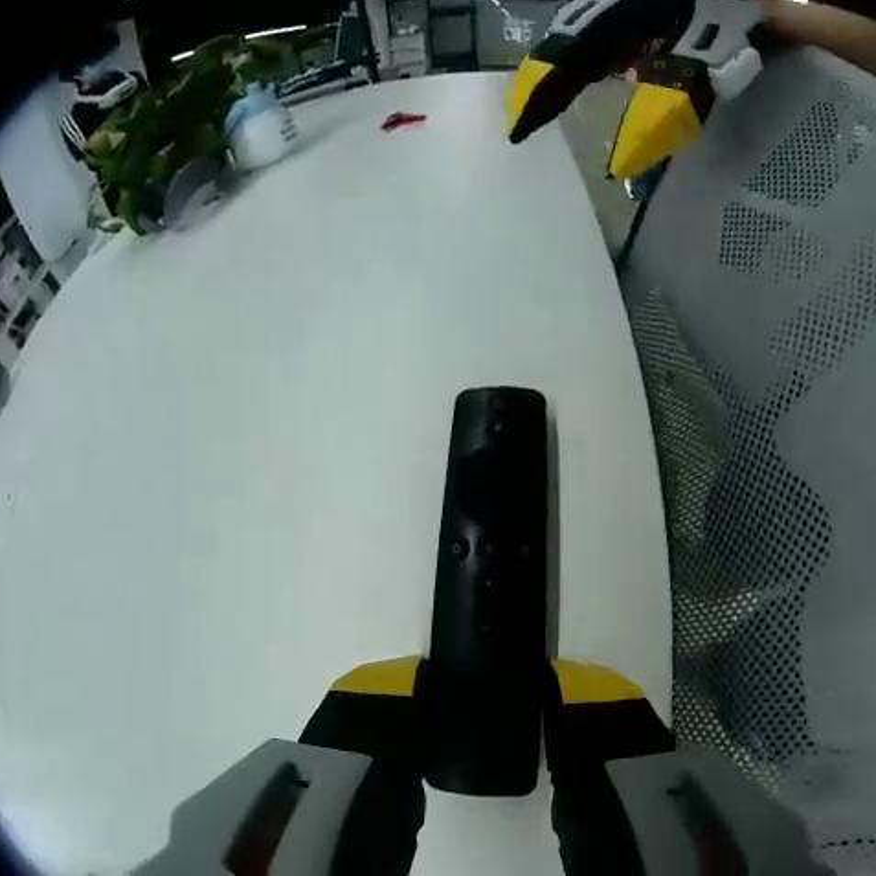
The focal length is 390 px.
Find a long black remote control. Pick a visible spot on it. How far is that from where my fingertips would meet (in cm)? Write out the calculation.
Where the fingertips would meet: pixel (484, 617), depth ≈ 12.4 cm
Long black remote control: pixel (483, 673), depth ≈ 10.5 cm
Forward = object depth - fingertip depth = 10.5 - 12.4 = -1.9 cm
Right of the fingertips ≈ 0.0 cm
Down from the fingertips ≈ 1.1 cm
Total distance = sqrt(forward^2 + right^2 + down^2) = sqrt((-1.9)^2 + 0.0^2 + 1.1^2) = 2.2 cm
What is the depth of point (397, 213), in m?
0.26
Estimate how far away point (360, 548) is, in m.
0.15
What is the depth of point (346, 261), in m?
0.23
